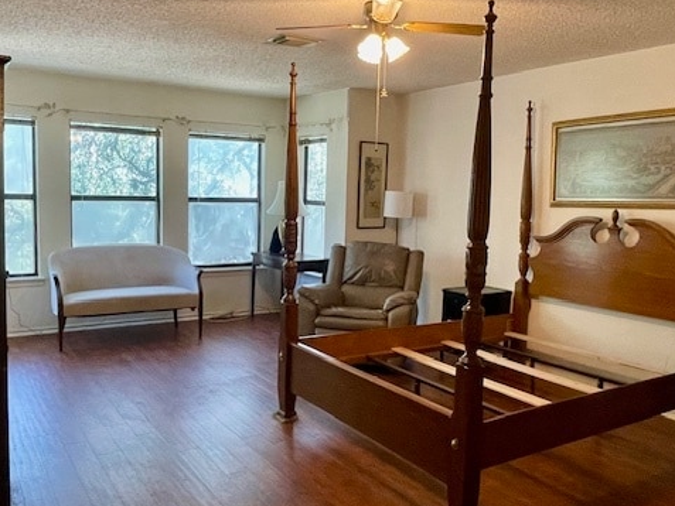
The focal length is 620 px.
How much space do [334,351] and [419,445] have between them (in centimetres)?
120

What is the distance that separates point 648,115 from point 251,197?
405 cm

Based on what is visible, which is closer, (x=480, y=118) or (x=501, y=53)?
(x=480, y=118)

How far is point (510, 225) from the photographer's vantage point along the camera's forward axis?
5.03m

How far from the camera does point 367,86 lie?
5.88 meters

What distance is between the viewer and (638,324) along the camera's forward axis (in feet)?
13.4

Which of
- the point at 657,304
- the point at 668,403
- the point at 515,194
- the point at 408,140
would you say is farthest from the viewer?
the point at 408,140

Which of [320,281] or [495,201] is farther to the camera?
[320,281]

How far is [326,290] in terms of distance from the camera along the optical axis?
5.26 m

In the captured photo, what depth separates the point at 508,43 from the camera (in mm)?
3911

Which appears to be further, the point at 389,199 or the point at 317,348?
the point at 389,199

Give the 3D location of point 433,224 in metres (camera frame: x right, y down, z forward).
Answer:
(0.90, -0.27, 5.83)

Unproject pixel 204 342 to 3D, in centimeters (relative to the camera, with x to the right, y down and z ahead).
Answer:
(-120, 81, 557)

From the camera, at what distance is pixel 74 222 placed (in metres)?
5.83

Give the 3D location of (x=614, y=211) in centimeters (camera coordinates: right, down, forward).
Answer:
(184, -28, 414)

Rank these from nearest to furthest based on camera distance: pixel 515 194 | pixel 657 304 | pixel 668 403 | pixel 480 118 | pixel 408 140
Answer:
pixel 480 118
pixel 668 403
pixel 657 304
pixel 515 194
pixel 408 140

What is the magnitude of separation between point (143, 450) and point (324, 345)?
1.18m

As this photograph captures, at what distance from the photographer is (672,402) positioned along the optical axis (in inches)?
127

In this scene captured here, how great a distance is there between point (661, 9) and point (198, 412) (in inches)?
135

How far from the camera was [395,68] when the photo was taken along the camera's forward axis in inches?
189

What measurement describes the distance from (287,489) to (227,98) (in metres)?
4.55

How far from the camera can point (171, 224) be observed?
629 centimetres

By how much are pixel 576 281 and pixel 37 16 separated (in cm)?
382
